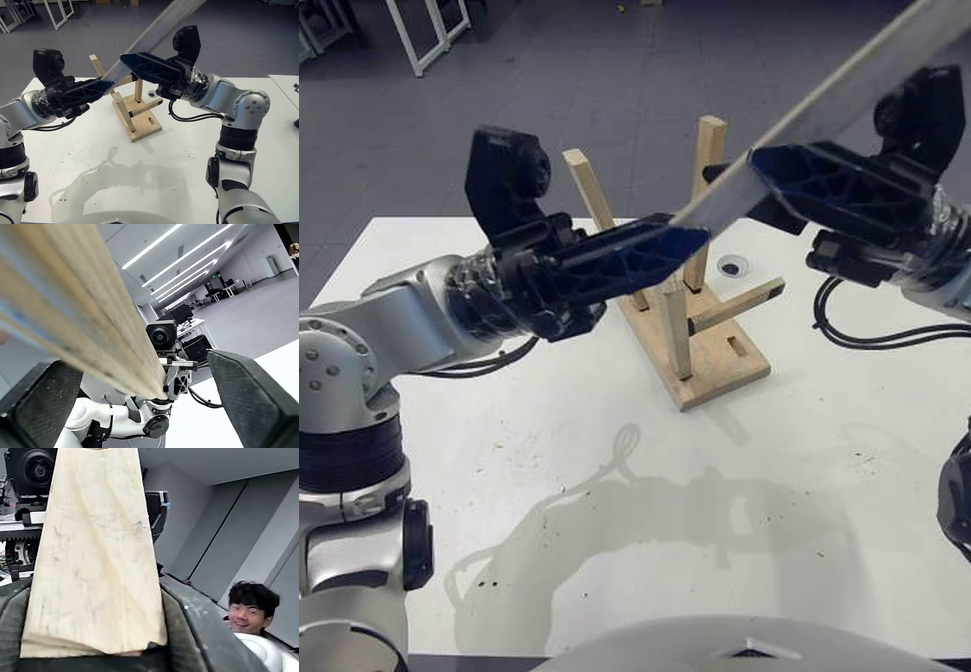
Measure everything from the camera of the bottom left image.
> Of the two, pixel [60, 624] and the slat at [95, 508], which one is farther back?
the slat at [95, 508]
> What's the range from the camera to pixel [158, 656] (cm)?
7.3 cm
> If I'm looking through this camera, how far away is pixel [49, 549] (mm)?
85 mm
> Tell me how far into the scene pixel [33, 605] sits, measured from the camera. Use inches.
2.9 in
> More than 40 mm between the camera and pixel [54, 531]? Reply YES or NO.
YES
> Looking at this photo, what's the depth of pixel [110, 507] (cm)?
9.7 cm
